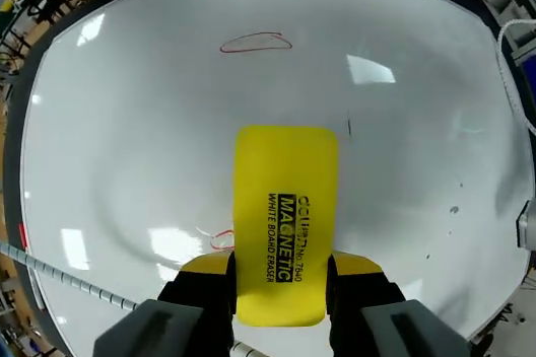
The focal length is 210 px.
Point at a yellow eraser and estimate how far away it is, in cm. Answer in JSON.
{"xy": [285, 186], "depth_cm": 9.1}
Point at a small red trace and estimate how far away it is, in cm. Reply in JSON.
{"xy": [218, 238], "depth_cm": 14.7}
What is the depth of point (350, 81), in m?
0.171
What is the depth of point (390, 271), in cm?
15.1
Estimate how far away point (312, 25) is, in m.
0.177
